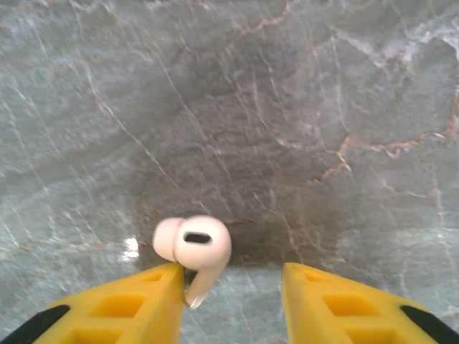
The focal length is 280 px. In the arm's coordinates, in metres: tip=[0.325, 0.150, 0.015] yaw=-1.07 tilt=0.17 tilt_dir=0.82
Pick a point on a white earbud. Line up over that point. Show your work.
White earbud: pixel (192, 244)
Spot straight below the gripper: (233, 275)
Offset right in the image ≈ -0.011 m
Offset up in the image ≈ 0.017 m
Image right, in the arm's axes = (cos(yaw), sin(yaw)) = (cos(-1.07), sin(-1.07)) = (0.480, -0.877)
Image up, in the arm's axes = (-sin(yaw), cos(yaw)) = (0.877, 0.480)
Move = offset right × image right + offset up × image up = -0.011 × (0.480, -0.877) + 0.017 × (0.877, 0.480) = (0.010, 0.018) m
New position = tip + move = (0.325, 0.150) + (0.010, 0.018) = (0.335, 0.168) m
Length of the move = √(0.010² + 0.018²) = 0.021 m
Already lined up (within 0.02 m)? 0.021 ≥ 0.02, so no
